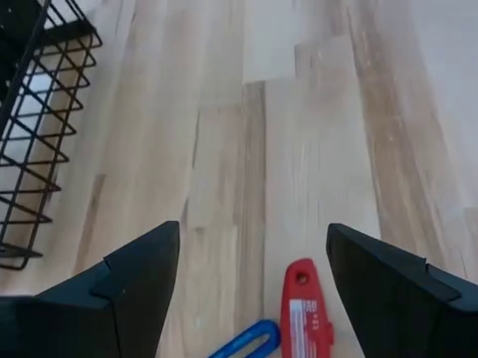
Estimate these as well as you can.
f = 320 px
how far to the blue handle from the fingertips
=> About 10 cm.
